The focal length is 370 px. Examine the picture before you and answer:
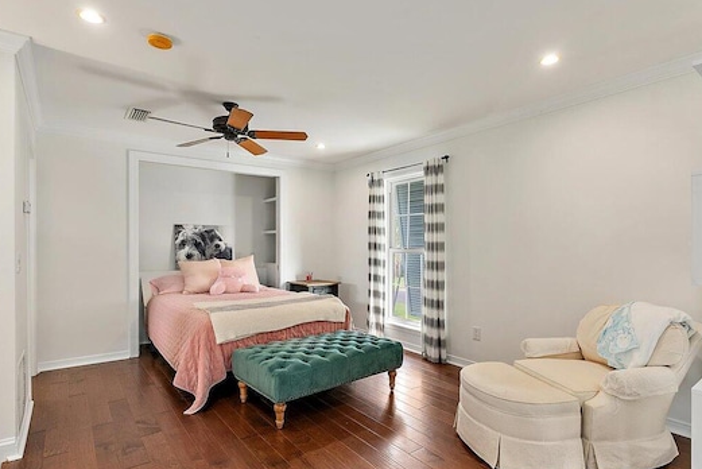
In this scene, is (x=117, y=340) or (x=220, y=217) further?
(x=220, y=217)

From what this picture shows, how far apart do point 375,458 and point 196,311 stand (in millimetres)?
1980

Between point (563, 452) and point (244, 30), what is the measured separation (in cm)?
302

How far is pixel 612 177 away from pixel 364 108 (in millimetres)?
2113

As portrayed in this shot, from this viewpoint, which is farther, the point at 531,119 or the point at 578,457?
the point at 531,119

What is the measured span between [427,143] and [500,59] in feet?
5.96

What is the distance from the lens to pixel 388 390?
3.27 m

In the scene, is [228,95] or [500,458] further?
[228,95]

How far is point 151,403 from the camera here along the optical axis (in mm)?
2950

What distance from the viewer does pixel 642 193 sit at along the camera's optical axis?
9.06 feet

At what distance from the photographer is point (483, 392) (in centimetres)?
223

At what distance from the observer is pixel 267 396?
2.55 metres

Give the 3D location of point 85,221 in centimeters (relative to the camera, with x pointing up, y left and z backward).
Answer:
(13, 285, -397)

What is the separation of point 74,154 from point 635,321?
5.18 meters

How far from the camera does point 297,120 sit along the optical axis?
3.84 m

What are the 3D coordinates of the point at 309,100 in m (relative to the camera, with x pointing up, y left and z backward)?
(1.17, 0.37, -3.33)

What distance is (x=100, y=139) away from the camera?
4.09 m

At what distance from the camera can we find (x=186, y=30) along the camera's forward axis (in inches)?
88.9

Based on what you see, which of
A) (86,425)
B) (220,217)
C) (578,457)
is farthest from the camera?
(220,217)

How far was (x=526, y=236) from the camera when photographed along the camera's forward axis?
11.3 ft

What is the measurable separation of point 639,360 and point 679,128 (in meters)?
1.62

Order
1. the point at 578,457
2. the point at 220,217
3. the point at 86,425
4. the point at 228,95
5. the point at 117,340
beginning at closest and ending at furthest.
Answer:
1. the point at 578,457
2. the point at 86,425
3. the point at 228,95
4. the point at 117,340
5. the point at 220,217

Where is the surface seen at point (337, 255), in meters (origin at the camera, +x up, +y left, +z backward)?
(-0.34, 0.22, -5.82)
